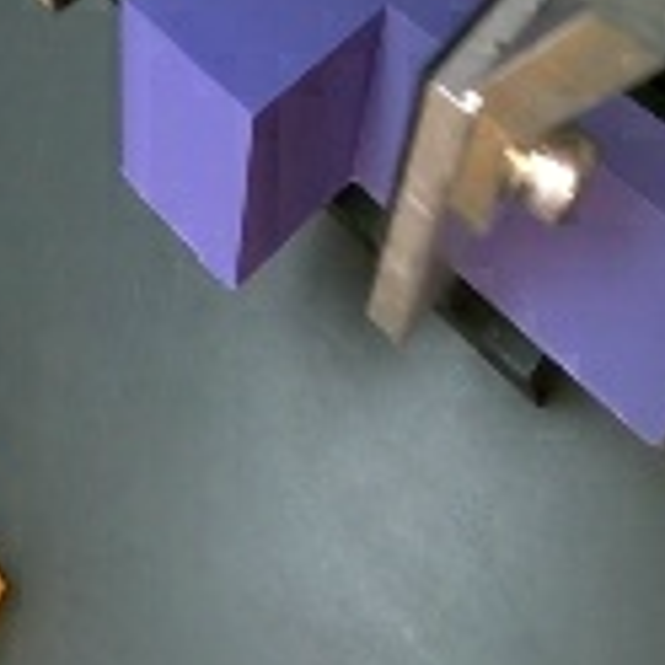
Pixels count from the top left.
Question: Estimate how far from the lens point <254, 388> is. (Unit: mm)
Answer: around 220 mm

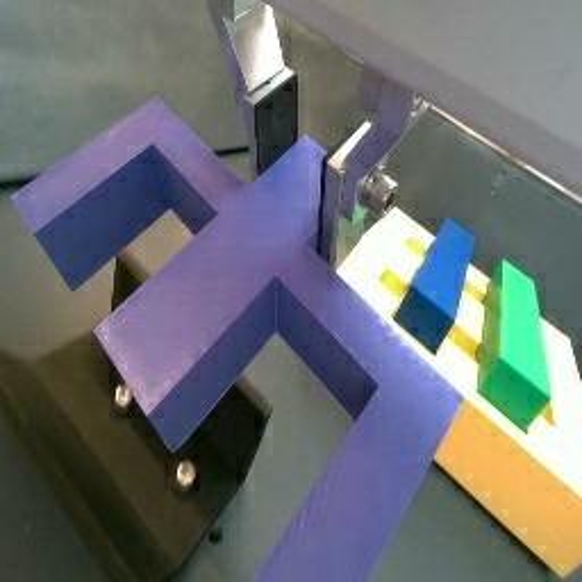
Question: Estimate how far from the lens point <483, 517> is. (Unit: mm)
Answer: around 261 mm

